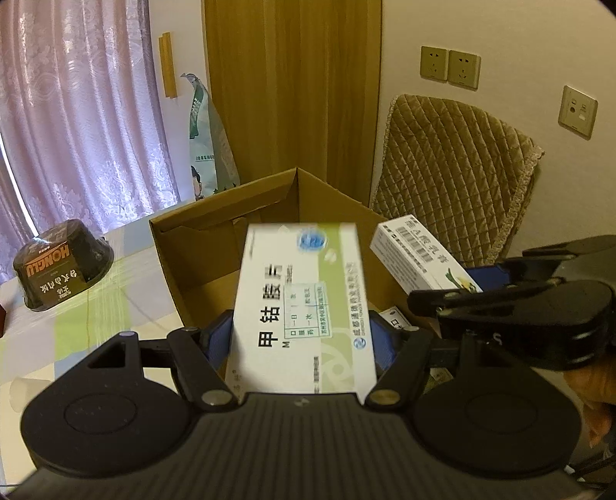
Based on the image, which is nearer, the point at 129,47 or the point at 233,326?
the point at 233,326

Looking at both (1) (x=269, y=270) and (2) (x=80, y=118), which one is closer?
(1) (x=269, y=270)

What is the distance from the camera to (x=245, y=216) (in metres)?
0.371

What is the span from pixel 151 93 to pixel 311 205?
111.0cm

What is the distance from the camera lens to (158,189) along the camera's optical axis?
130.5 cm

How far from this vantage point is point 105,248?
1.422 feet

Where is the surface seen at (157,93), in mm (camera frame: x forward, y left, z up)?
(1029, 639, 674)

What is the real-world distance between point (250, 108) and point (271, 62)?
116mm

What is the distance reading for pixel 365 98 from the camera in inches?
28.85

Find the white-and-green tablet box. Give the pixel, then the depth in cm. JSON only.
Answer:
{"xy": [304, 308], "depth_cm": 13.8}

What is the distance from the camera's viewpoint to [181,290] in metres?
0.374

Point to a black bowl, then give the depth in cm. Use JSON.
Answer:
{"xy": [62, 265], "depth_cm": 34.3}

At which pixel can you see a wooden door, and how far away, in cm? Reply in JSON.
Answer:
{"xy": [293, 85], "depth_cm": 59.0}

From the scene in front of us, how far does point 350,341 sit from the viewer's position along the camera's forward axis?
0.417 ft

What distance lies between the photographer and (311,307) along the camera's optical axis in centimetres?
13.8

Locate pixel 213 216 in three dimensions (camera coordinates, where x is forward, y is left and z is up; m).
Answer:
(0.343, 0.110, 0.036)

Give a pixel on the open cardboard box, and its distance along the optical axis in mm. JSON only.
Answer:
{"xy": [200, 246], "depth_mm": 356}

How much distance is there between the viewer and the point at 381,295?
1.106ft

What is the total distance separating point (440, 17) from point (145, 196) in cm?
142.5

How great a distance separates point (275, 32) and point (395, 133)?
15.77 inches

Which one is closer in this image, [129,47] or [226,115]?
[226,115]
